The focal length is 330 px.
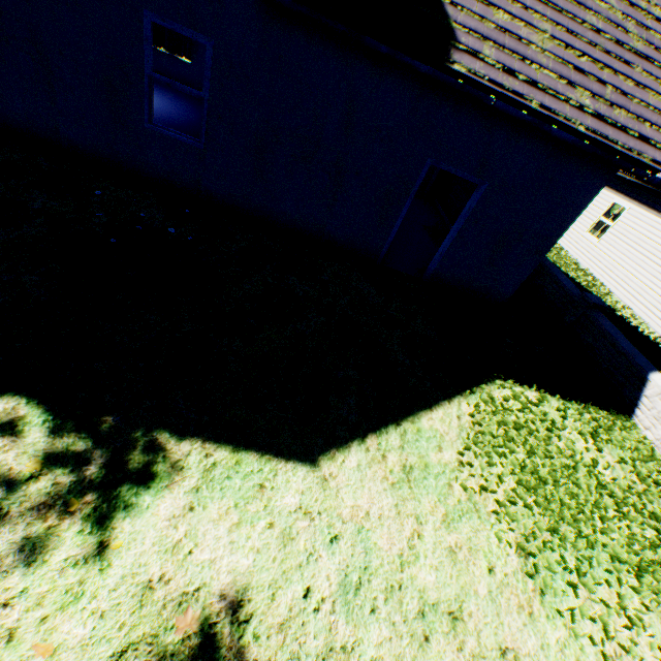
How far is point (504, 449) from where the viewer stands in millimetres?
4422

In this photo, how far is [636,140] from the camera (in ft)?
18.3

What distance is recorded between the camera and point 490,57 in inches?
202

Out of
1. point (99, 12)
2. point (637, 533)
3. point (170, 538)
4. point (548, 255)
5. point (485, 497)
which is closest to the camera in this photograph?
point (170, 538)

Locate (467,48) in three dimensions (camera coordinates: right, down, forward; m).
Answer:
(2.09, -4.31, 5.05)

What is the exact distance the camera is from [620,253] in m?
12.7

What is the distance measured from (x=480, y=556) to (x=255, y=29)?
7.42 meters

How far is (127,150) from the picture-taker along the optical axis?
6.13 m

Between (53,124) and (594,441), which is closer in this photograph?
(594,441)

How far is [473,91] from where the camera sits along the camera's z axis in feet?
16.2

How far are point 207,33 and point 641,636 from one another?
29.9ft

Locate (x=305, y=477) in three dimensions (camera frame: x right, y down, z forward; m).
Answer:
(-0.25, 1.43, 3.21)

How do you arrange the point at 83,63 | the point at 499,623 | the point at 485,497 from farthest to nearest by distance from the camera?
the point at 83,63 > the point at 485,497 > the point at 499,623

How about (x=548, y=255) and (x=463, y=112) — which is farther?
(x=548, y=255)

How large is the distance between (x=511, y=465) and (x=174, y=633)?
3.92 m

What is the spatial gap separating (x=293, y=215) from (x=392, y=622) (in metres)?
6.32

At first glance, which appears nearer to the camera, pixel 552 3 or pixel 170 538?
pixel 170 538

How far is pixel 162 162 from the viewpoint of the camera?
6.23 meters

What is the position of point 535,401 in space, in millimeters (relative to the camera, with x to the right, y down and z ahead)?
(3417, 1179, 5508)

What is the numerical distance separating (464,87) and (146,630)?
696 centimetres

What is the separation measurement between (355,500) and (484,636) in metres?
1.44

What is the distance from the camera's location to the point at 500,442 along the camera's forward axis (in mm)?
4418

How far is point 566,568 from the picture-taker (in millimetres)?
3408
